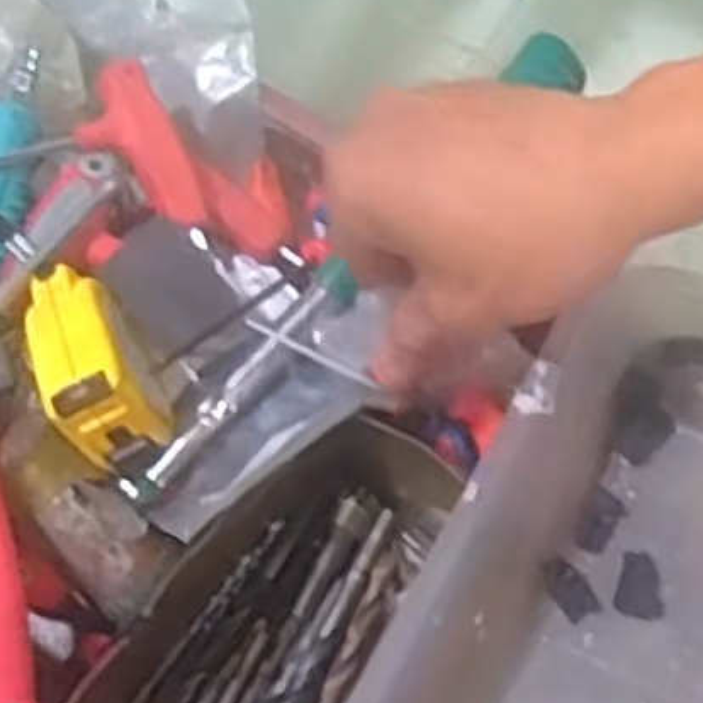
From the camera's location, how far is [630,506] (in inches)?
18.52

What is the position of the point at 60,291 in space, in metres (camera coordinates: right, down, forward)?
(-0.104, -0.022, 0.430)

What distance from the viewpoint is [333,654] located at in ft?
1.491

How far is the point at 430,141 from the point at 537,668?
19.7cm

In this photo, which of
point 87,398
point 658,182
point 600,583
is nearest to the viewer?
point 658,182

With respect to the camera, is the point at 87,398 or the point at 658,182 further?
the point at 87,398

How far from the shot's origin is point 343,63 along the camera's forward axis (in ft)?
4.844

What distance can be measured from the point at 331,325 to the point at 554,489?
0.104m

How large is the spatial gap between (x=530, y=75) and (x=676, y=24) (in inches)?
41.78

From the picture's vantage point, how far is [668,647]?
44.1 cm

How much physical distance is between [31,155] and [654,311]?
0.793 feet

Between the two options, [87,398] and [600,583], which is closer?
[87,398]

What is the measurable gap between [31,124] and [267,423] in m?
0.151

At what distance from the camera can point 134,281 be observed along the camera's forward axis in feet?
1.491

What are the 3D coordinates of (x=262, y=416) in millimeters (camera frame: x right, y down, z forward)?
(-34, 25, 468)

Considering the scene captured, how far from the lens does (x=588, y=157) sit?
360 millimetres

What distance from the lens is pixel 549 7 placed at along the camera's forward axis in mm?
1474

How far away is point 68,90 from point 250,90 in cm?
7.6

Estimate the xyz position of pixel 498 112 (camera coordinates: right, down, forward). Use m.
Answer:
(0.047, -0.076, 0.382)

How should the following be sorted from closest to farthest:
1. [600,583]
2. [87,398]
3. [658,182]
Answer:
[658,182], [87,398], [600,583]

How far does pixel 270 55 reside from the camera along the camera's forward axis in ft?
4.871

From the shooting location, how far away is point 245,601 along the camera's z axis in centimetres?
47.3
